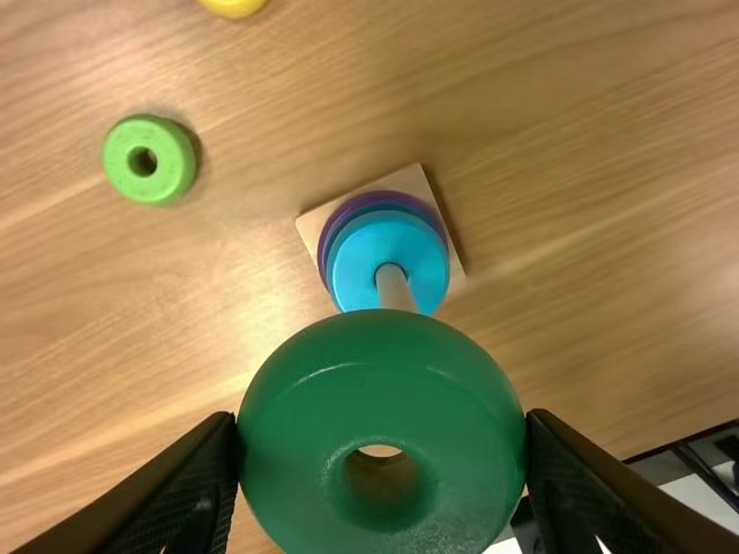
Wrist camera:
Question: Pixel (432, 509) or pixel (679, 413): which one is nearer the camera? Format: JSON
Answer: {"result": "pixel (432, 509)"}

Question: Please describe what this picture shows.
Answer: The picture shows a gripper with black fingers holding a dark green ring above a stacking toy on a wooden surface, with a light green ring and part of a yellow object lying nearby.

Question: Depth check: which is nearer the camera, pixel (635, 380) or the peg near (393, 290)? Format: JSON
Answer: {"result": "peg near (393, 290)"}

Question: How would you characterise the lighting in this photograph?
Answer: The scene is well lit, with soft reflections visible on the wooden surface.

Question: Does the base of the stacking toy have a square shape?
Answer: Yes, the base appears to be a square piece of light-coloured wood.

